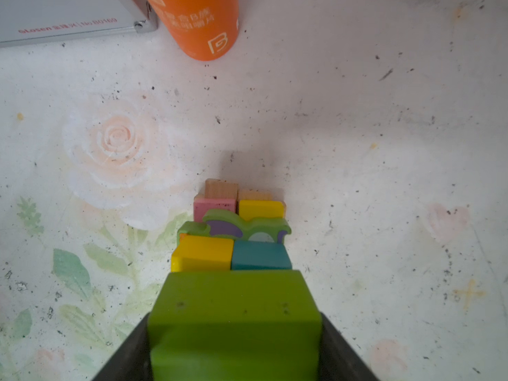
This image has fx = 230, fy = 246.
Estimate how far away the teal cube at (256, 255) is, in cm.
12.5
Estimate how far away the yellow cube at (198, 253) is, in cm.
11.7
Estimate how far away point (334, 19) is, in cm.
17.4
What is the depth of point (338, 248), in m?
0.20
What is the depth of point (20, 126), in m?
0.20
